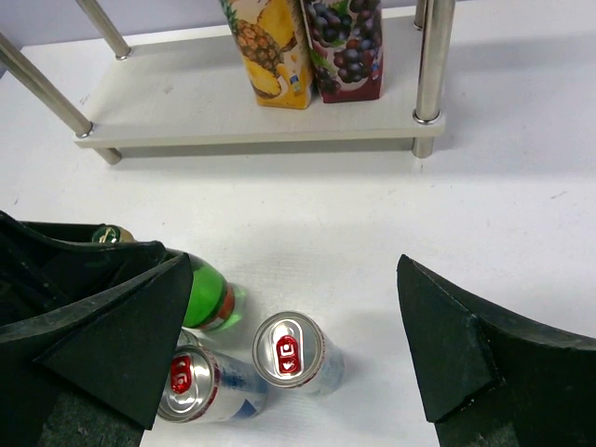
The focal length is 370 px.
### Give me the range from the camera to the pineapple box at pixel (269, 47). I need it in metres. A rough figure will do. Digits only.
0.37

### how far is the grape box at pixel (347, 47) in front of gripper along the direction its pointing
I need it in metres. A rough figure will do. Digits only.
0.29

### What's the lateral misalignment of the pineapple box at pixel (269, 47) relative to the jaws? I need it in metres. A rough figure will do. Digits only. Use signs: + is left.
+0.03

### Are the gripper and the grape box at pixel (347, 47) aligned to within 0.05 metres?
No

